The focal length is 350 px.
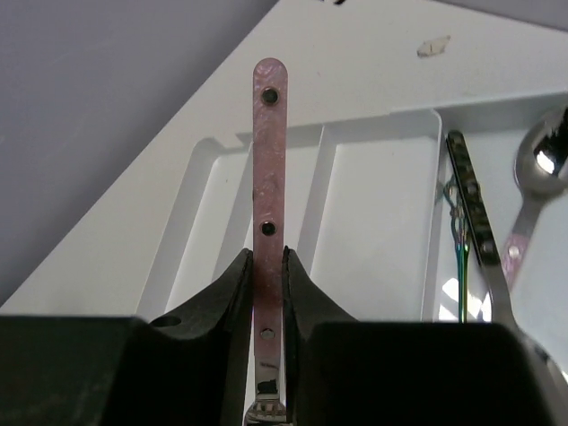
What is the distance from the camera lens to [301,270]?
117 millimetres

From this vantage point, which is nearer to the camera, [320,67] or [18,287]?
[320,67]

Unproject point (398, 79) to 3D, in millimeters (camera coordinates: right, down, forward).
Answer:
(114, -133, 349)

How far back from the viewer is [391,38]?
0.376 metres

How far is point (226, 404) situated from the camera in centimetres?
7.3

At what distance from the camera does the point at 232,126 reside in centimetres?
44.3

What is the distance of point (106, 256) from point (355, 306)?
34.3 centimetres

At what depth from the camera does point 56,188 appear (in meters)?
0.514

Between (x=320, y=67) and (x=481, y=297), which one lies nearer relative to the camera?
(x=481, y=297)

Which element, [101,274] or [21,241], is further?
[21,241]

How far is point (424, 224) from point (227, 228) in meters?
0.177

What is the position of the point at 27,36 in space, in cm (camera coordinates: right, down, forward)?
(-29.6, -20.4, 40.5)

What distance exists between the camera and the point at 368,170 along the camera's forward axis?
317 mm

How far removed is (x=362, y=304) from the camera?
0.271 m

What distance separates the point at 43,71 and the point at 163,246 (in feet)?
0.898

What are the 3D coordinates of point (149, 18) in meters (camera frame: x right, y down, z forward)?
(-0.178, -0.257, 0.464)

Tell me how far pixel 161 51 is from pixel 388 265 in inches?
16.92

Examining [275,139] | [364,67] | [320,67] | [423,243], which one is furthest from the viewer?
[320,67]

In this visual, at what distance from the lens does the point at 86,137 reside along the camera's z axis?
1.642 ft

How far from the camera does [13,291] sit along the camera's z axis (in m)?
0.562

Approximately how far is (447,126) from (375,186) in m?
0.074

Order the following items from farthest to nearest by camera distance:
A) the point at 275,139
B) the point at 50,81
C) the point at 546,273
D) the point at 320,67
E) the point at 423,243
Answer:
the point at 50,81 → the point at 320,67 → the point at 423,243 → the point at 546,273 → the point at 275,139

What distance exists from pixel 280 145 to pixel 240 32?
50.1 centimetres
